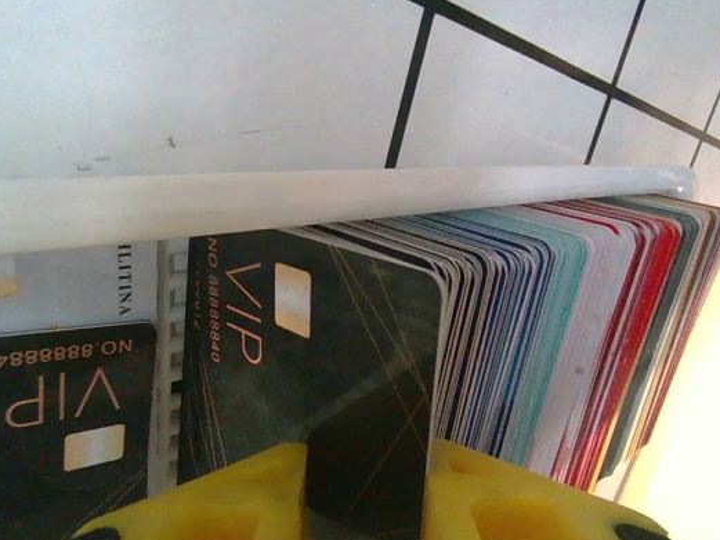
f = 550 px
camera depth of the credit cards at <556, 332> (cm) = 10.6
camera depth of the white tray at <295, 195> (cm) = 8.6
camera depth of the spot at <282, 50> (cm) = 11.4
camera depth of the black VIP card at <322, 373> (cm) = 8.4
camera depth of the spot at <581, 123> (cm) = 19.5
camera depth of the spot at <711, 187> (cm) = 29.6
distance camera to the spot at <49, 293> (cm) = 9.4
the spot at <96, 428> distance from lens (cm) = 10.6
